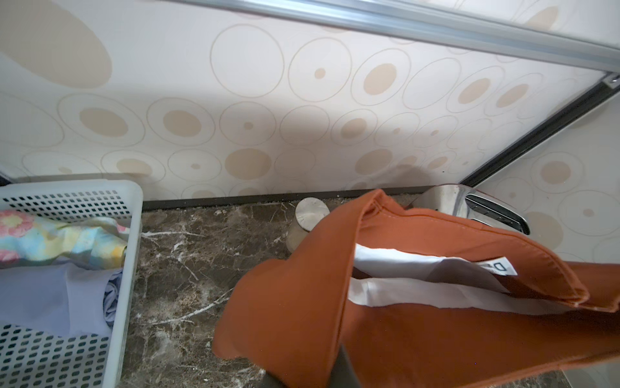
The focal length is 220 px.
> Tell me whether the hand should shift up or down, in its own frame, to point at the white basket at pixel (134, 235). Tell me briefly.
You'd move down.
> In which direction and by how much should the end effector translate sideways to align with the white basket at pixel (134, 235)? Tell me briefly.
Close to 0.296 meters left.
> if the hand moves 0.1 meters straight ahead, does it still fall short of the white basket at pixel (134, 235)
Yes
